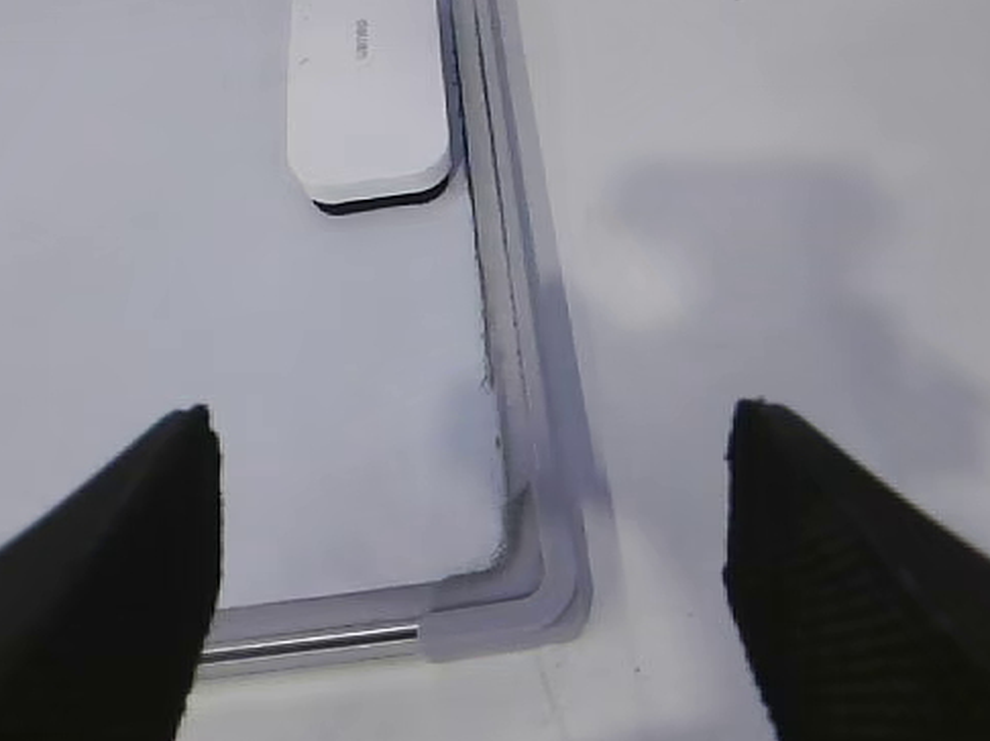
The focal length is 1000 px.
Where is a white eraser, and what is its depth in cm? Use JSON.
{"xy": [367, 92], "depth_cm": 38.5}
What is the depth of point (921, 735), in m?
0.075
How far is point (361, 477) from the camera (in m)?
0.306
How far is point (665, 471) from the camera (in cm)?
30.0
